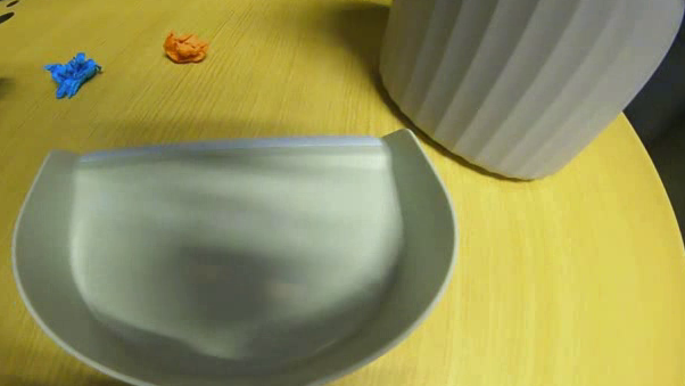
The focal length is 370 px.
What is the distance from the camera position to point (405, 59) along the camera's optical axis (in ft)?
0.78

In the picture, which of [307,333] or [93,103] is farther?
[93,103]

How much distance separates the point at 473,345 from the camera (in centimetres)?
17.3

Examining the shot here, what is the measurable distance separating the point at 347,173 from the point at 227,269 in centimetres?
8.5

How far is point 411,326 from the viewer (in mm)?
129

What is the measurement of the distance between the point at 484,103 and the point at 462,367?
0.549 ft

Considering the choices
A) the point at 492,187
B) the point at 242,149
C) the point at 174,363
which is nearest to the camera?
the point at 174,363

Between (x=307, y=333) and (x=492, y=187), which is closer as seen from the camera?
(x=307, y=333)

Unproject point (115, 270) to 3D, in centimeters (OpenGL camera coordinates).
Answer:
(-10.6, -4.1, -14.4)

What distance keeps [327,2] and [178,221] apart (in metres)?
0.36

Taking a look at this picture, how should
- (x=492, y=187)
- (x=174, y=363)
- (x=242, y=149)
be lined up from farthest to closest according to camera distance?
(x=492, y=187)
(x=242, y=149)
(x=174, y=363)

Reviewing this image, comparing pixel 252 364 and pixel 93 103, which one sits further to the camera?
pixel 93 103

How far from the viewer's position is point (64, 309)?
0.11m

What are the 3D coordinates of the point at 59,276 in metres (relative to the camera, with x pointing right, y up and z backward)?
(-0.126, -0.041, -0.123)

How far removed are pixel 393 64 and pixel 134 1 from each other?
13.02 inches

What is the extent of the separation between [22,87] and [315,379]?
35.1 centimetres

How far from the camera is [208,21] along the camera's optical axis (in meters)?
0.32

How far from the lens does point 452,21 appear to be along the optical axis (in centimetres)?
18.2

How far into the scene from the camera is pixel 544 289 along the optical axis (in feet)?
0.67

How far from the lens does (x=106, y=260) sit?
0.476 feet

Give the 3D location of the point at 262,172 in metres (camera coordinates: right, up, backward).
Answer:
(-0.041, 0.012, -0.184)

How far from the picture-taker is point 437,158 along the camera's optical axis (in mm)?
249

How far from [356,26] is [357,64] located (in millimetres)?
88
